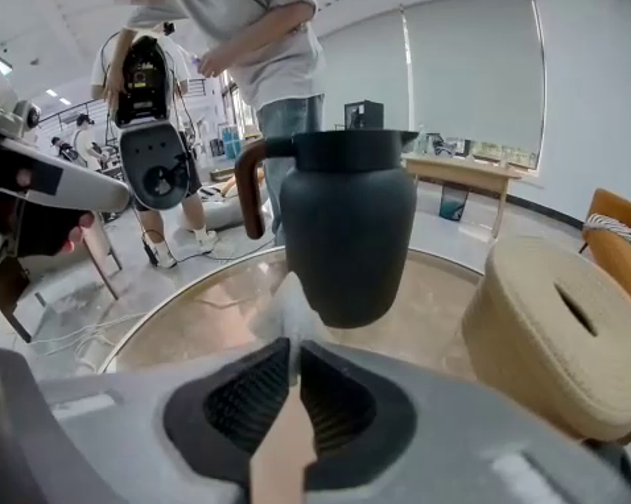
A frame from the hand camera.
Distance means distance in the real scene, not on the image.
### For the log: distance between the spot at pixel [192, 222] and the spot at pixel [367, 62]?
~363.9 centimetres

### How much distance separates the camera from the teapot?
~15.7 centimetres

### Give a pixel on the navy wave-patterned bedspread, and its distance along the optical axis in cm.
navy wave-patterned bedspread not found

